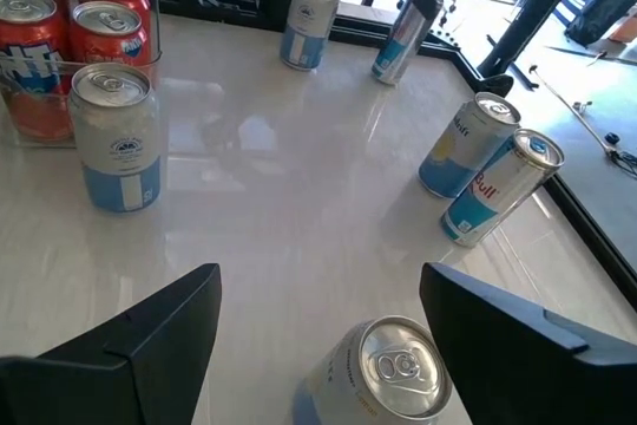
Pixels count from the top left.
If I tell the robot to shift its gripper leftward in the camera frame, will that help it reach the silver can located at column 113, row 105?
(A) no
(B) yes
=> B
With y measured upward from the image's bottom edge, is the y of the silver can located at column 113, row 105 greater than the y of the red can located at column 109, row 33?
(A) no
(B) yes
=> A
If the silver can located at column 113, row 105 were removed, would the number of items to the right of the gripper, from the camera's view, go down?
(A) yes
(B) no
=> B
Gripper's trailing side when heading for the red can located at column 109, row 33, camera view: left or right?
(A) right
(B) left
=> A
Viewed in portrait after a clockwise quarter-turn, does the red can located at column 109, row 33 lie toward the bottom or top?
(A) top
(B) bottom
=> A
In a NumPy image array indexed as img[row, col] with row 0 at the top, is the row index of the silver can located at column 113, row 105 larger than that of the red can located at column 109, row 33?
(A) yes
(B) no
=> A
